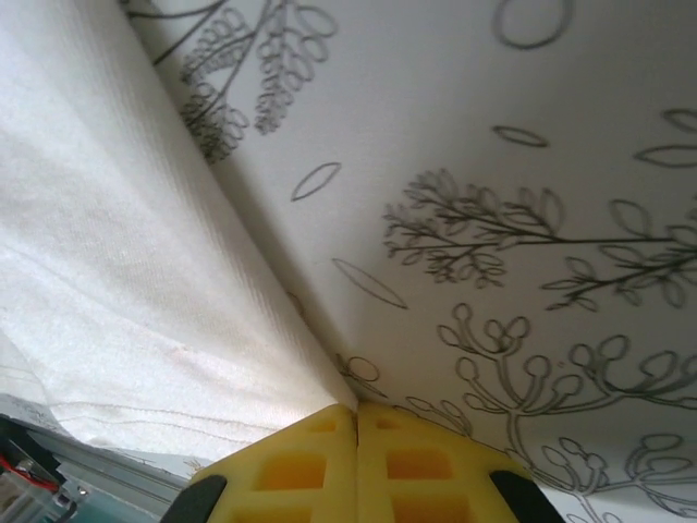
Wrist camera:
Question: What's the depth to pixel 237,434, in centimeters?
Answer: About 11.4 centimeters from the camera.

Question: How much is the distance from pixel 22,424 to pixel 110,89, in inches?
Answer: 13.8 inches or so.

